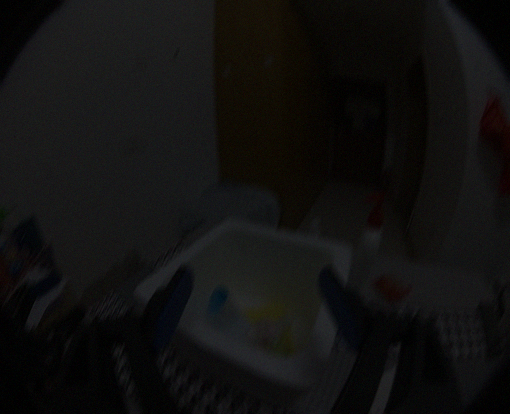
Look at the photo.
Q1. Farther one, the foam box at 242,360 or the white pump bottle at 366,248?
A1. the white pump bottle

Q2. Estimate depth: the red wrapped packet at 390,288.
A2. 0.300 m

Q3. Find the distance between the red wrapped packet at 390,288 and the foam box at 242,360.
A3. 0.343 m

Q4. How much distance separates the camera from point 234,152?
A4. 1.508 m

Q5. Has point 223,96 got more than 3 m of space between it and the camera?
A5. no

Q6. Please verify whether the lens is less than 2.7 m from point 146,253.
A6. yes

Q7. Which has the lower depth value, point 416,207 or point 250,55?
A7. point 250,55

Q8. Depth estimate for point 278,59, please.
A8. 1.015 m

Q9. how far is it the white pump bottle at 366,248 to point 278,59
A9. 1.347 m

